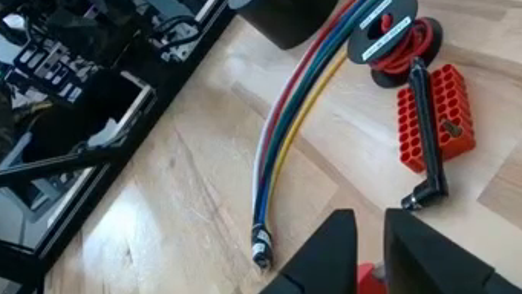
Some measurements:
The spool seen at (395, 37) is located 266 millimeters from the end effector's fingertips.
